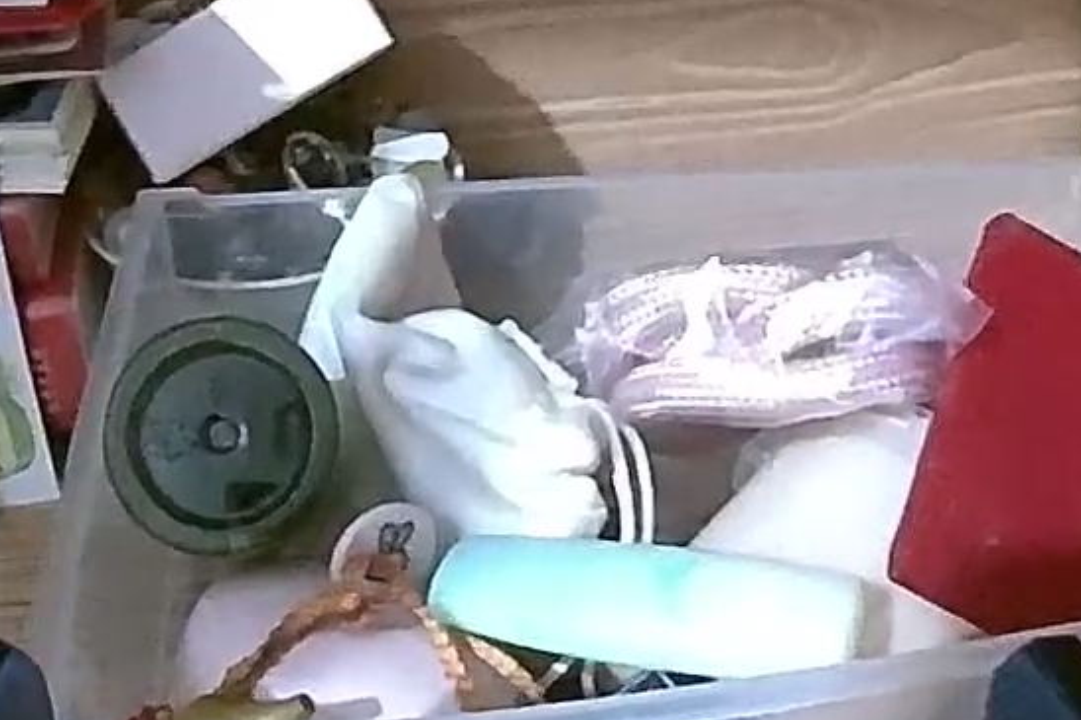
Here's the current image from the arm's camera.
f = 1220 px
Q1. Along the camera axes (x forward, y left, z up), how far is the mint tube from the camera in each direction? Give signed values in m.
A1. (0.188, -0.021, -0.046)

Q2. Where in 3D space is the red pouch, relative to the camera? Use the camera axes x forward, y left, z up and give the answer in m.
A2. (0.200, -0.099, -0.019)

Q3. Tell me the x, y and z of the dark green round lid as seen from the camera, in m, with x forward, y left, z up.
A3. (0.200, 0.050, -0.020)

